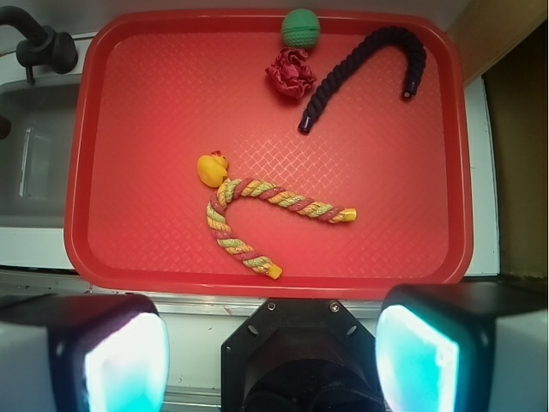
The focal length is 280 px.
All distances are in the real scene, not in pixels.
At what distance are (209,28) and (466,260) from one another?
1.224 feet

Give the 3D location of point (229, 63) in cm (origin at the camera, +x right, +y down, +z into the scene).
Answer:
(-3.5, -16.4, 31.3)

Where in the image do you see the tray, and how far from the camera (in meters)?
(155, 129), 0.307 meters

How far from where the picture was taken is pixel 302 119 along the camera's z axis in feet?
0.984

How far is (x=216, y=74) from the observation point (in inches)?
12.27

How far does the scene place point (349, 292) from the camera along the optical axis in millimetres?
270

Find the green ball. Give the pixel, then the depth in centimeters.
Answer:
(300, 28), 29.1 centimeters

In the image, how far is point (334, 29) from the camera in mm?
308

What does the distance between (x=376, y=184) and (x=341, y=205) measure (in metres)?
0.044

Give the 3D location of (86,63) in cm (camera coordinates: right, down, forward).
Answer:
(-19.8, -16.7, 30.4)

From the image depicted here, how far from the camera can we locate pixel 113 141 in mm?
307

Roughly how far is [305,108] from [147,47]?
0.646 feet

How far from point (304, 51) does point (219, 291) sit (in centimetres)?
27.2

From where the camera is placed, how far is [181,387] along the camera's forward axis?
11.53 inches

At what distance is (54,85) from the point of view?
332 millimetres

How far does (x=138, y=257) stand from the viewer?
29.5cm
